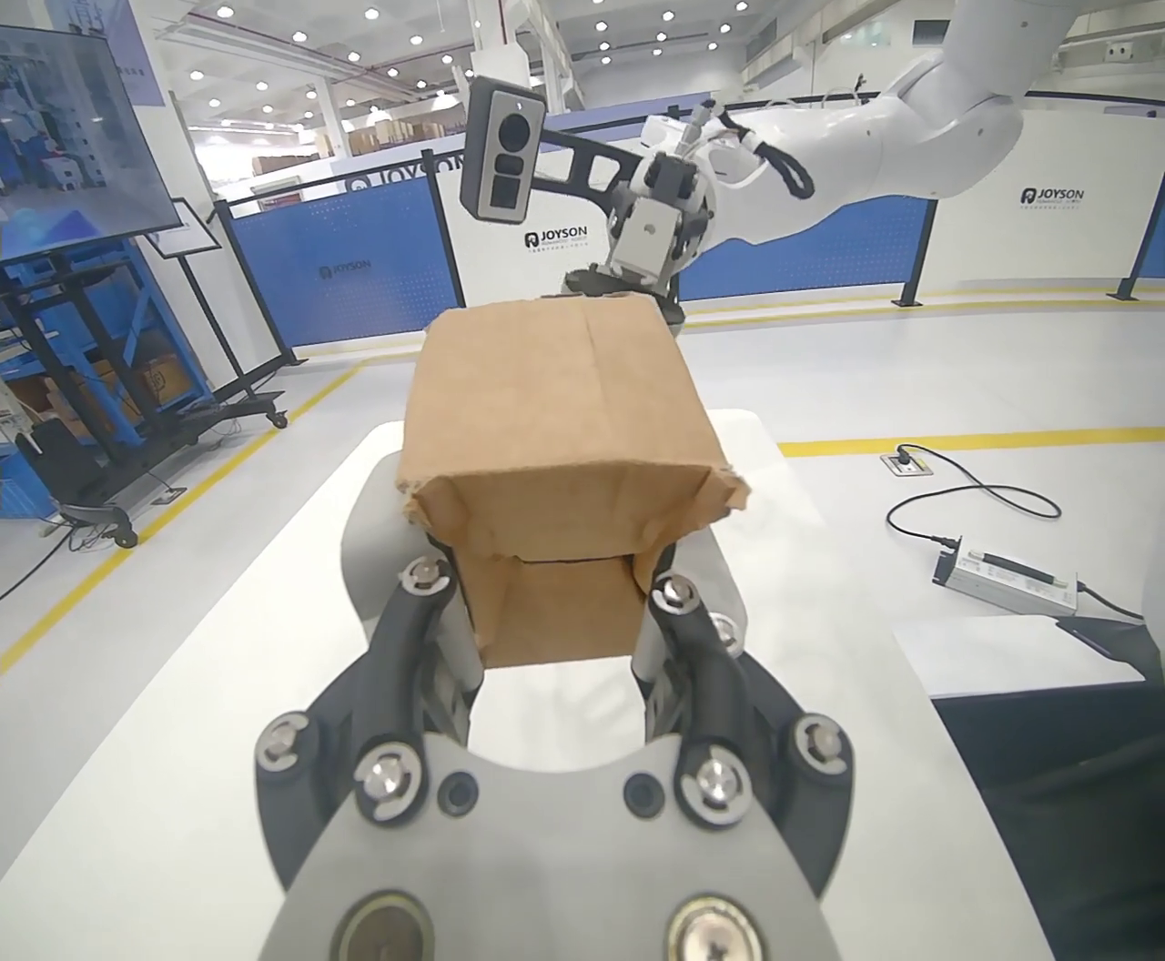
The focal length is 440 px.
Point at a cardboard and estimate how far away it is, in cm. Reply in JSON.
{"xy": [560, 451], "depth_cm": 9.1}
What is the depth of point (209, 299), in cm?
270.4
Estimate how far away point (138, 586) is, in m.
1.391
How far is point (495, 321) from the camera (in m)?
0.123
